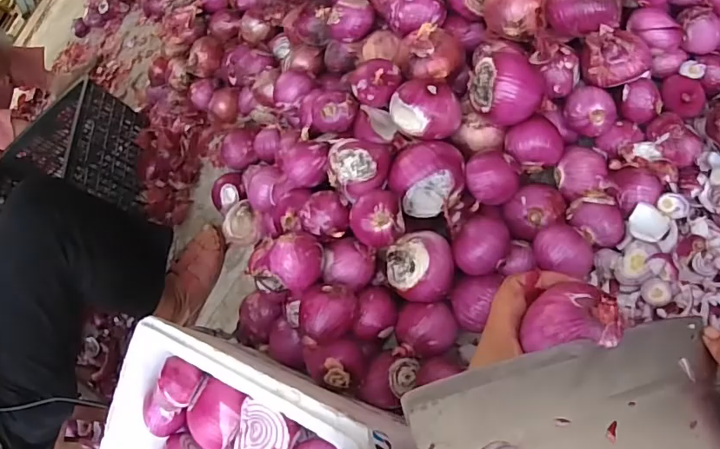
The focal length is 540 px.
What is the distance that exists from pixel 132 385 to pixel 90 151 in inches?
24.84

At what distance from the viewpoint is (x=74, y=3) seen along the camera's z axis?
2.185 m

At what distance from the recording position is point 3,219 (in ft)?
2.132

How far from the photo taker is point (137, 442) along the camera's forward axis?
27.67 inches

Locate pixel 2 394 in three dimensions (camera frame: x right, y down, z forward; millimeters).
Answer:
(-523, 196, 609)

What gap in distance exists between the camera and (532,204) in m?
0.709

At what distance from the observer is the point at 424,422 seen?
9.13 inches

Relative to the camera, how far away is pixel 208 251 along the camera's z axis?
1039mm

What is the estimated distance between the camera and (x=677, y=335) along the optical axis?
27.4cm

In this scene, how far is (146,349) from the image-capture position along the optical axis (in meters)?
0.697

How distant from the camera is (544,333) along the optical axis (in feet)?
0.931

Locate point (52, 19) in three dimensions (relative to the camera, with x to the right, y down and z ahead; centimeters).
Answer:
(-160.4, -111.2, 226.8)

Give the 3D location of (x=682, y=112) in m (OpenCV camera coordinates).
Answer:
(0.461, -0.191, 0.682)

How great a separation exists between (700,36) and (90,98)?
1.197 meters

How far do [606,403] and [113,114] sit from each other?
1234 millimetres

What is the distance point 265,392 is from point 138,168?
2.776 feet
